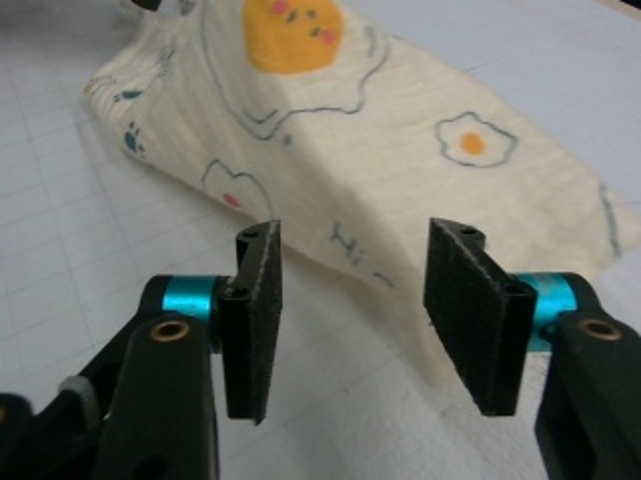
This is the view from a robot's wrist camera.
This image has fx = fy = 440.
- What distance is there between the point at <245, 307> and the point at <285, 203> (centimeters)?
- 10.8 centimeters
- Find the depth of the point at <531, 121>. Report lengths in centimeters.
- 25.4 centimeters
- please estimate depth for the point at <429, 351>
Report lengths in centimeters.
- 16.1 centimeters
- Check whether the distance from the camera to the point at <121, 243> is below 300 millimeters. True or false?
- true
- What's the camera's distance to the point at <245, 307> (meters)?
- 0.072 meters
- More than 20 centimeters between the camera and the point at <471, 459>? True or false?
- false
